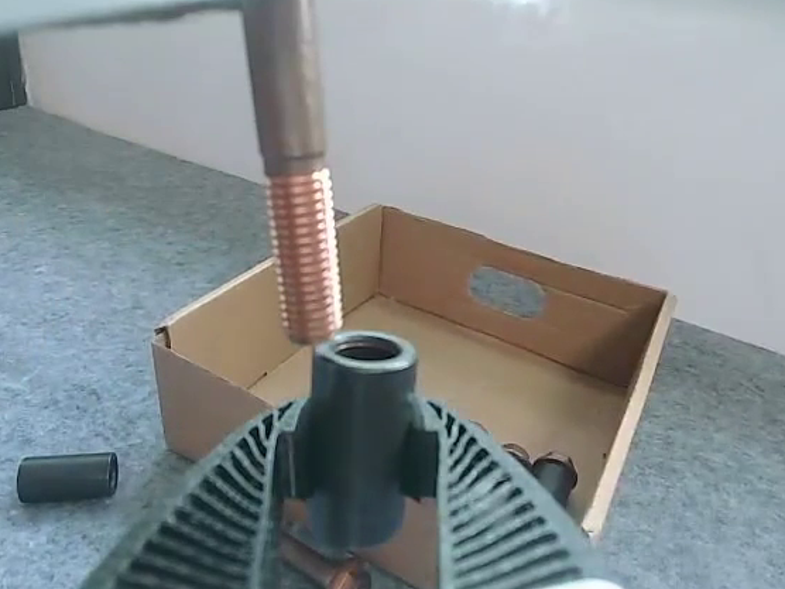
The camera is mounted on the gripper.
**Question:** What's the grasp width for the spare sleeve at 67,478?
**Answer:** 0.02 metres.

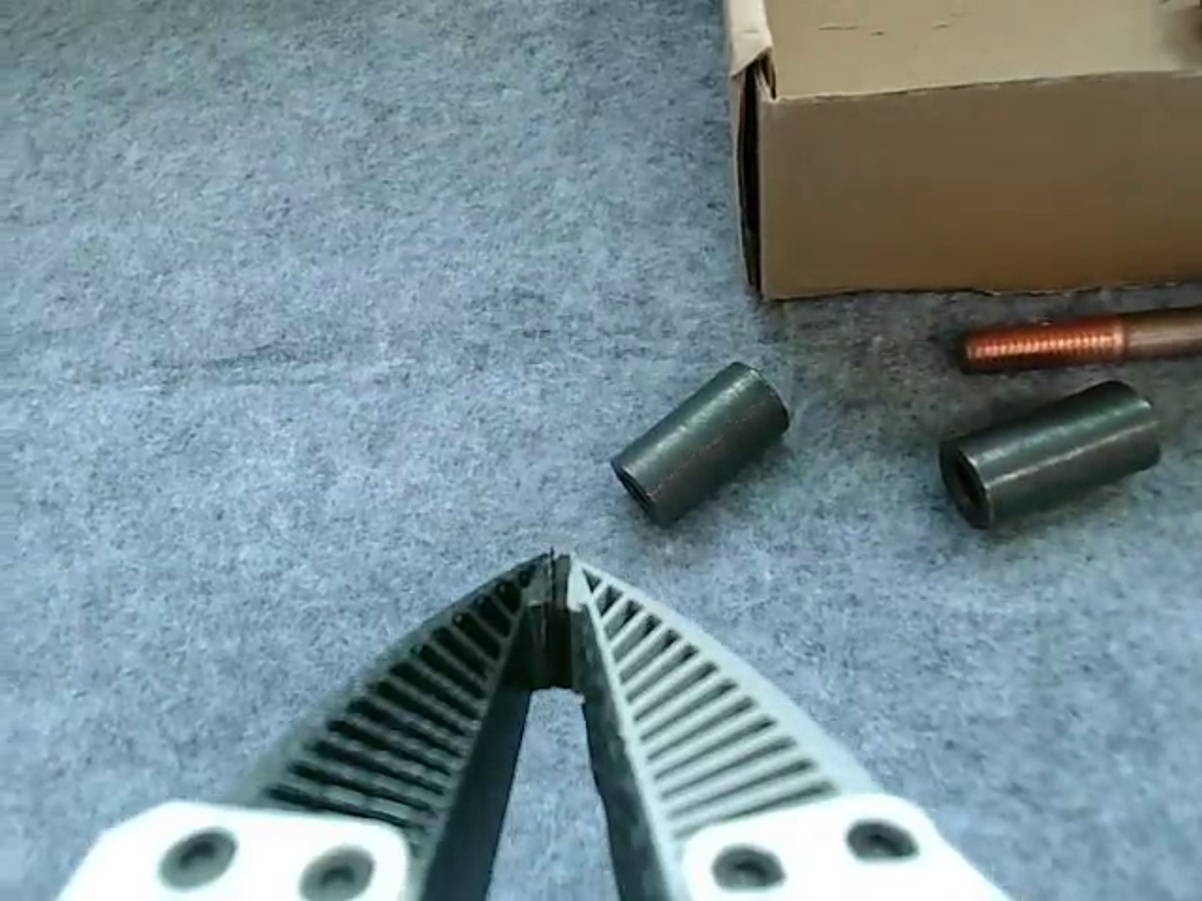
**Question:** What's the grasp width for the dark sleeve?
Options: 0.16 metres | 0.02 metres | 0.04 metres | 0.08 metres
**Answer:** 0.02 metres

